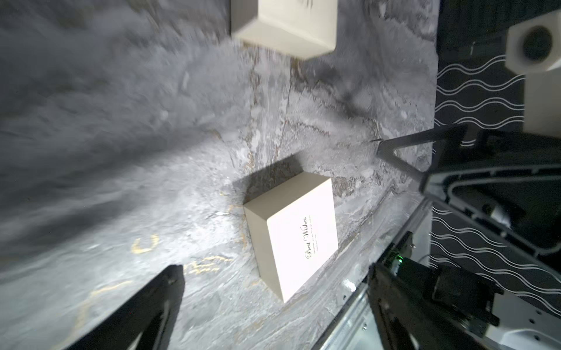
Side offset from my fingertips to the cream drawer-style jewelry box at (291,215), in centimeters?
1.2 cm right
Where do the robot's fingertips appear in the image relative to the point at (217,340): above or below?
above
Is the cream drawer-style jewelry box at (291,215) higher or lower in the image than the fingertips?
higher
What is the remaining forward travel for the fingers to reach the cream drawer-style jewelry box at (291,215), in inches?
2.4 in
